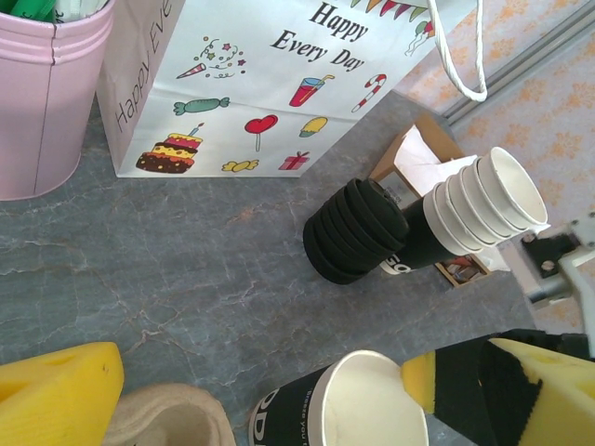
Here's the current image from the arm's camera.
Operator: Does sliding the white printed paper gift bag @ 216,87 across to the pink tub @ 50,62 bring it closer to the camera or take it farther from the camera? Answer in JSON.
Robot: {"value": "closer"}
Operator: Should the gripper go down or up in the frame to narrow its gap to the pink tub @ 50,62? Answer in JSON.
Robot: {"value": "up"}
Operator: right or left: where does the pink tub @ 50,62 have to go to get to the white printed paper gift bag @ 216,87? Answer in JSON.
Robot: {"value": "right"}
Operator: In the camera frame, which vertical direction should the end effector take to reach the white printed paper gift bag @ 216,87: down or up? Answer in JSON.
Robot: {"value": "up"}
